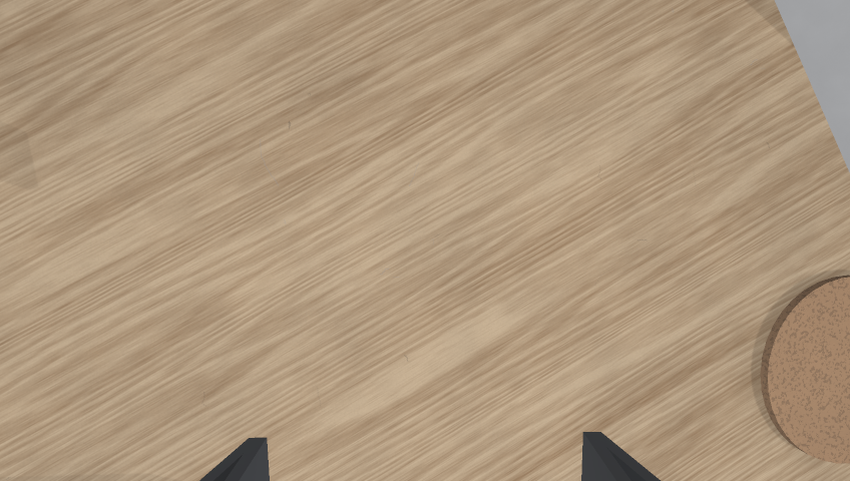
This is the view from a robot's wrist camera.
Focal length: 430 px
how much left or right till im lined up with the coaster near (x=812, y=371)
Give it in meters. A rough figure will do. About 0.20m right, I think.
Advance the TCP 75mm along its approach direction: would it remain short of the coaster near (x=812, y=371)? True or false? True
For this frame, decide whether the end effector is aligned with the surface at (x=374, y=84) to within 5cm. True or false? False
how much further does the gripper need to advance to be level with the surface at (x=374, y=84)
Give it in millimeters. 99mm ahead.
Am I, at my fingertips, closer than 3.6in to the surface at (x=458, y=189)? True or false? False
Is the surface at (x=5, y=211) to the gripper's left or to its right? From what I can see, left.
